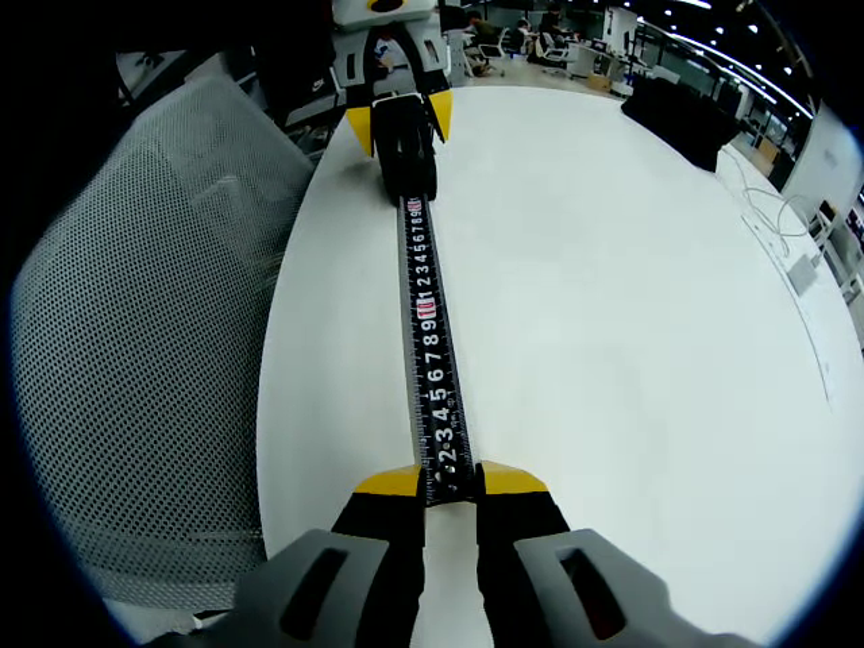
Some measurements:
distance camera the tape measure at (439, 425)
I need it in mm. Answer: It's 132 mm away.
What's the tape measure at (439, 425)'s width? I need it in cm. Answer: About 2.6 cm, judging by the image.
